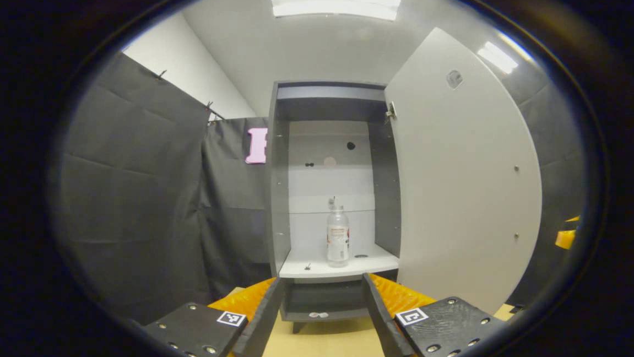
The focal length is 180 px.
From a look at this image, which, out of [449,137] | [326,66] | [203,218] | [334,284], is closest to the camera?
[449,137]

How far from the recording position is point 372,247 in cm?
64.0

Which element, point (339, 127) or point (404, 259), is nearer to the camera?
point (404, 259)

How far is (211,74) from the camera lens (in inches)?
63.82

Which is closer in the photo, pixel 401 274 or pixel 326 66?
pixel 401 274

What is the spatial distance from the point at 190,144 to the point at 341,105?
1.10 metres

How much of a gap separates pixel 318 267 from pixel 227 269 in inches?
34.12

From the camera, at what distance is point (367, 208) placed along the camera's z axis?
727 mm

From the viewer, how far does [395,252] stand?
49.1 centimetres

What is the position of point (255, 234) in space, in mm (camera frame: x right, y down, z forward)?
(-387, 399, 1013)

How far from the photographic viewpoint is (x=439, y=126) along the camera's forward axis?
27.7 centimetres

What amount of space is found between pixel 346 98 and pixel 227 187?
1.00m

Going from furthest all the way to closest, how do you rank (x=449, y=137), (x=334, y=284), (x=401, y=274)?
(x=334, y=284) > (x=401, y=274) > (x=449, y=137)

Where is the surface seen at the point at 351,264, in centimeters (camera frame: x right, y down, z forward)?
(10.9, 30.1, 48.0)

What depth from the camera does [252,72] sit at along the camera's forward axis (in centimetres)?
214.3

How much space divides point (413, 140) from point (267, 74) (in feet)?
9.03

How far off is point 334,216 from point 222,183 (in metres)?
0.96

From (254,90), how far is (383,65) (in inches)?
87.07

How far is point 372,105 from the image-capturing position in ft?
1.88

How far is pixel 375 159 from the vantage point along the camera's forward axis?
696mm

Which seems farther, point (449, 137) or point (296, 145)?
point (296, 145)

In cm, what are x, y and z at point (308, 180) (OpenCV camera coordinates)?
(-3.5, 1.2, 73.9)

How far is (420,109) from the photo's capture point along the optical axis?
0.33 meters
